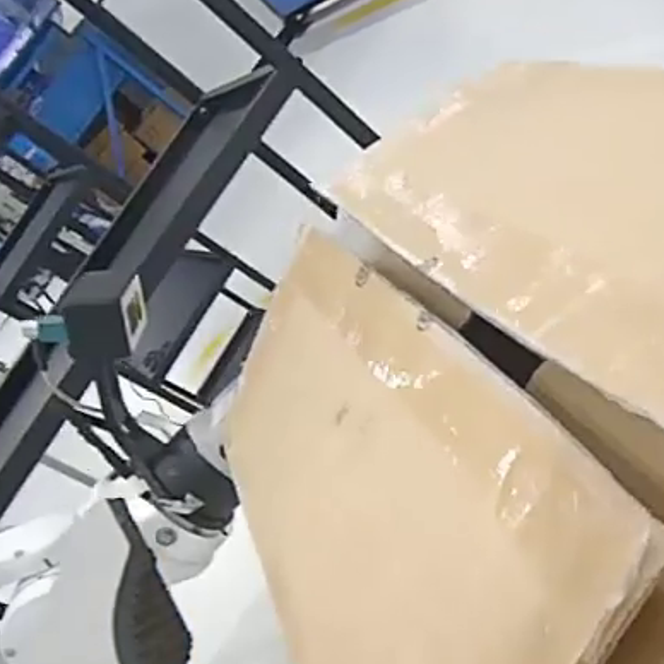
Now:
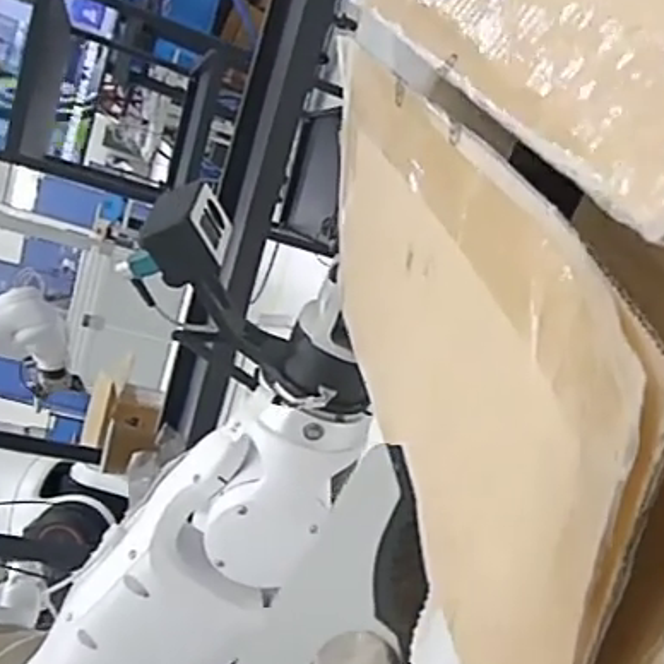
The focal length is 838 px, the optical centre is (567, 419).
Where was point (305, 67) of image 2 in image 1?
[195, 214]
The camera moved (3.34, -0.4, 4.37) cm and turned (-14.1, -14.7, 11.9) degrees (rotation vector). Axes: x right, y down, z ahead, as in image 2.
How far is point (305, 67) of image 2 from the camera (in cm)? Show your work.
In image 1: (195, 214)
Lens distortion: too large to triangulate
Depth ≈ 83.5 cm
